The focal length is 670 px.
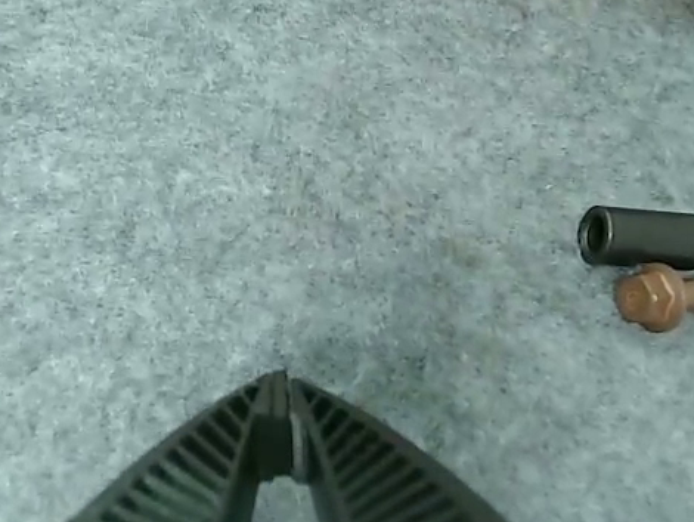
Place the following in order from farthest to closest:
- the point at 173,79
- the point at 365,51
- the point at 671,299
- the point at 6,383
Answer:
the point at 365,51 → the point at 173,79 → the point at 671,299 → the point at 6,383

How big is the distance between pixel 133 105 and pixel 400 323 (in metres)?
0.106

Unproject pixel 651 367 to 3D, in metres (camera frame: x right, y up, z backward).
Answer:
(0.090, -0.032, -0.200)

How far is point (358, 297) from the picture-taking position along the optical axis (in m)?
0.192

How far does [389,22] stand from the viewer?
0.242 m

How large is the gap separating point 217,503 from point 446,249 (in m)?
0.128

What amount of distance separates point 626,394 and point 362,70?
13.3 centimetres

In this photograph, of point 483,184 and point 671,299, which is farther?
point 483,184

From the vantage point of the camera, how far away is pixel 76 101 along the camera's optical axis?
203mm

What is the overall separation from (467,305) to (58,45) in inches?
5.94

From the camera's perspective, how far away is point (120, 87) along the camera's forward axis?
0.683 ft

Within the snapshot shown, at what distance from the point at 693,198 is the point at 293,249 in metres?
0.140

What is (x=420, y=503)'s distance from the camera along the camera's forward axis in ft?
0.304

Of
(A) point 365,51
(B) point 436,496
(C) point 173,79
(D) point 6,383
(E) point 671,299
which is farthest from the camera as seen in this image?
(A) point 365,51

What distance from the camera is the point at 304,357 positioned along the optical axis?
18.1 centimetres

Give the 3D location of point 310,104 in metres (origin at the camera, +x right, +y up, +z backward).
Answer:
(-0.012, 0.051, -0.219)

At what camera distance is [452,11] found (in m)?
0.251

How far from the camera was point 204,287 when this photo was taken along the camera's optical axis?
18.4cm

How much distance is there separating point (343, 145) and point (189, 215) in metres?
0.055

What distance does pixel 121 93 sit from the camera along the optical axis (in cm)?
20.7

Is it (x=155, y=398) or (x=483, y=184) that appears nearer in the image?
(x=155, y=398)

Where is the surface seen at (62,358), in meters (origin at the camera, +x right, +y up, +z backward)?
(-0.073, -0.025, -0.168)

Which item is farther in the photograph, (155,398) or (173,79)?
(173,79)
